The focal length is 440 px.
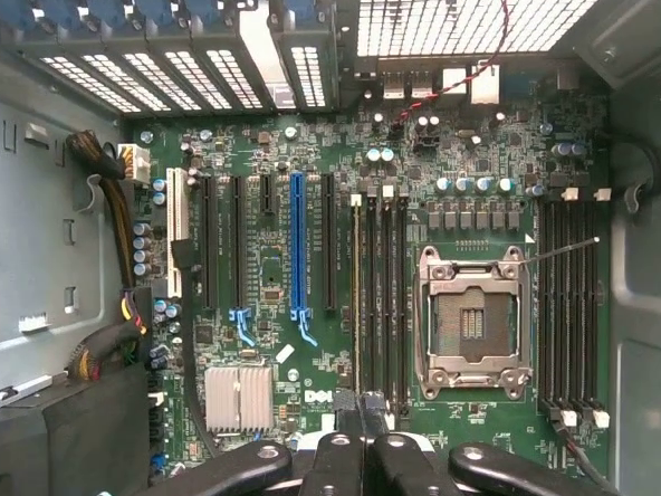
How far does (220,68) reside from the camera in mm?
229

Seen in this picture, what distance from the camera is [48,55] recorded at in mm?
209

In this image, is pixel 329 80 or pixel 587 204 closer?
pixel 329 80

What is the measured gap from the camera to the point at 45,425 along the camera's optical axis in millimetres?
187

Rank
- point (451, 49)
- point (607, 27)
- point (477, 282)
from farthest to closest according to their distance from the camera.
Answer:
point (477, 282) > point (451, 49) > point (607, 27)

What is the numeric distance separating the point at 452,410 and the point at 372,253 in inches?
4.72

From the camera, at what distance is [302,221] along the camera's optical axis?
11.52 inches

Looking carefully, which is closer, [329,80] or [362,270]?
[329,80]

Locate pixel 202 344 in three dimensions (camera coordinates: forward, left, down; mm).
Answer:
(302, 89, 67)

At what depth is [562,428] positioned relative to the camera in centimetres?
26.8

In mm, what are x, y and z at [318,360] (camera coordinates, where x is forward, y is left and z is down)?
(298, 8, 77)

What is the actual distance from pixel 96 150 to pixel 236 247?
0.101 metres

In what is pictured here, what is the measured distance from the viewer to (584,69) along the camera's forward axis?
0.270 metres

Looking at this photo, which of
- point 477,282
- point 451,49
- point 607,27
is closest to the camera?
point 607,27

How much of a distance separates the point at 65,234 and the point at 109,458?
0.126 metres

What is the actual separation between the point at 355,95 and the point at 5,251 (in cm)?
21.9

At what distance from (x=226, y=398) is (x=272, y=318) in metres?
0.061

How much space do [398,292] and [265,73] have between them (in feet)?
0.517

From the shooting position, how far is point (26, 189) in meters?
0.215

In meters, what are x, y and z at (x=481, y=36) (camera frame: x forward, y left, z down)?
(0.241, -0.082, -0.115)

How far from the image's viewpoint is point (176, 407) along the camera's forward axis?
0.303 m

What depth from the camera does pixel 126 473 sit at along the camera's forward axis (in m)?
0.249
